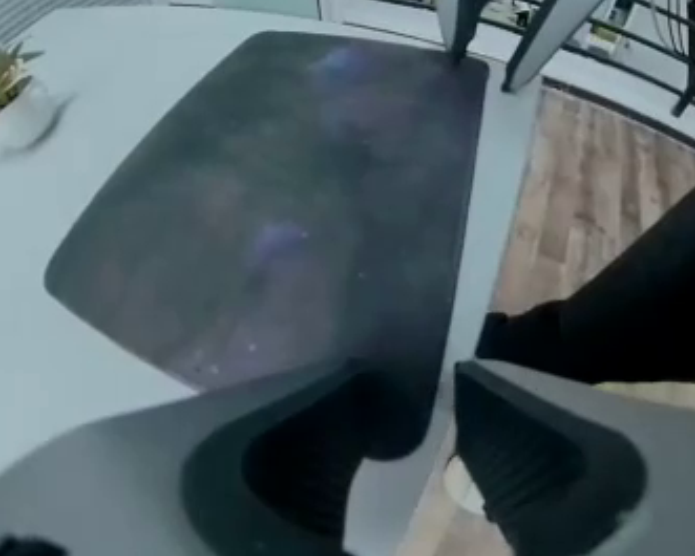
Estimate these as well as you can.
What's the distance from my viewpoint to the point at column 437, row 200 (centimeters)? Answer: Its depth is about 14.1 centimeters.
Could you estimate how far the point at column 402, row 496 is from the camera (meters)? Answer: 0.100 meters.
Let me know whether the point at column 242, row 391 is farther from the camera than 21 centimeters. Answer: no
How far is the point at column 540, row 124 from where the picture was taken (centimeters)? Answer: Close to 110.5 centimeters.
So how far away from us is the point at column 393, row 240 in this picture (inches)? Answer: Depth: 5.3 inches.
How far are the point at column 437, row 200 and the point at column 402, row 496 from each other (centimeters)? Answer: Best guess: 12.1 centimeters.
